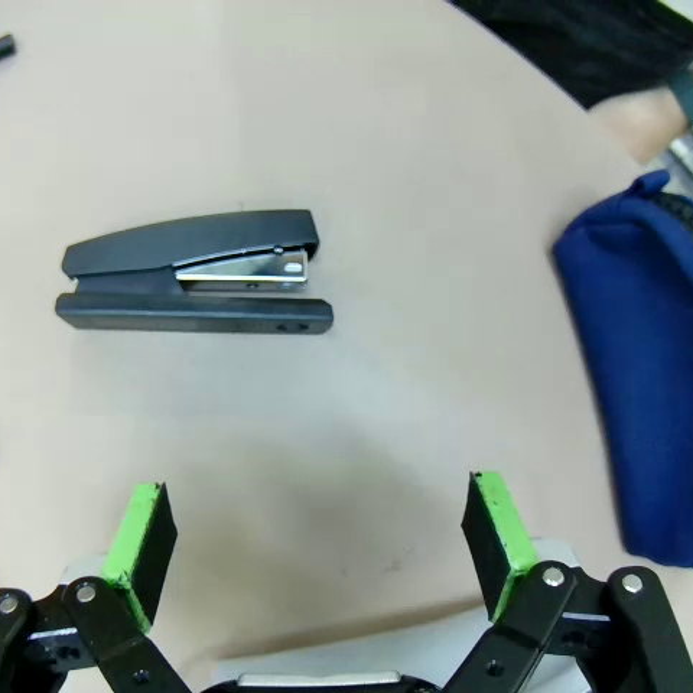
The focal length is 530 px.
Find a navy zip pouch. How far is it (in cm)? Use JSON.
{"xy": [654, 285], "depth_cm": 22.2}
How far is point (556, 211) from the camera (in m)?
0.28
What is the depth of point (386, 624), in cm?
24.3
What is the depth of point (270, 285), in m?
0.23
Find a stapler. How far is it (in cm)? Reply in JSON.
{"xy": [158, 275], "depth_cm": 22.1}
